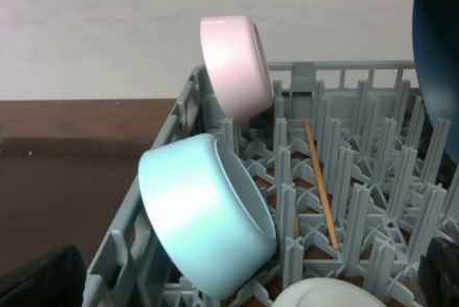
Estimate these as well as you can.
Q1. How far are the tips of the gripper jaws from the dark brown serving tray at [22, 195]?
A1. Something like 393 mm.

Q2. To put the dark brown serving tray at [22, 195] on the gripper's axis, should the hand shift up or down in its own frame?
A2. Shift down.

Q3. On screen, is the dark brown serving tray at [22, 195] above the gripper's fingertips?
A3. Yes.

